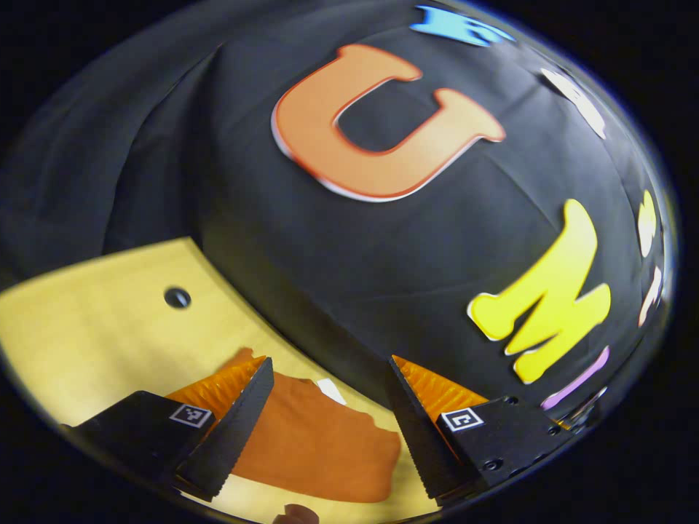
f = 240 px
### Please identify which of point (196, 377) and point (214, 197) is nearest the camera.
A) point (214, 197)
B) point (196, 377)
B

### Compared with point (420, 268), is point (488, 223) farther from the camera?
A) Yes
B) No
B

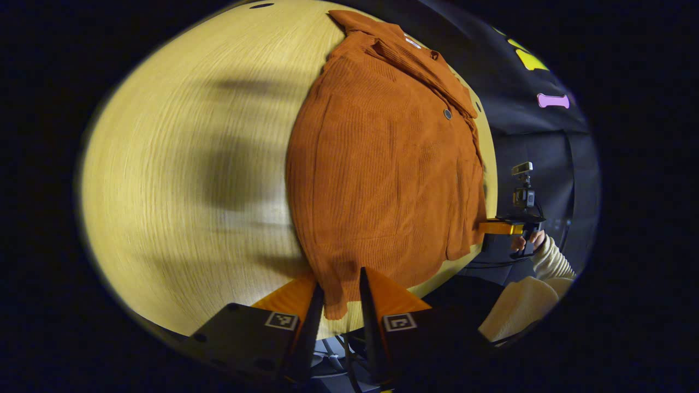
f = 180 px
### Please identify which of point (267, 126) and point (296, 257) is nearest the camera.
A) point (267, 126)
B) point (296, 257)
A

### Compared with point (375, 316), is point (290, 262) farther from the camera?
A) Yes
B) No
A

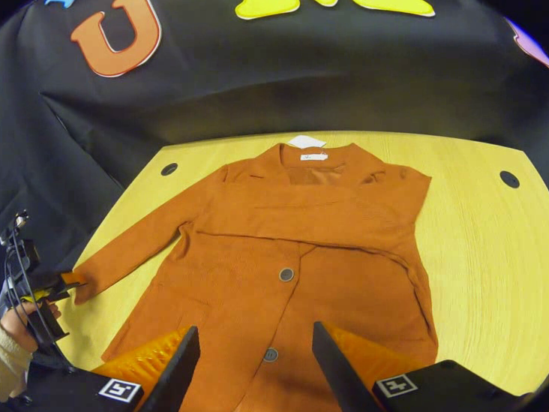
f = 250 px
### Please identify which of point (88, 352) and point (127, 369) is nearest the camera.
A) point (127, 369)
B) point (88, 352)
A

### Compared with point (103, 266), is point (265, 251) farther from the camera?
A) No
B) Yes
A

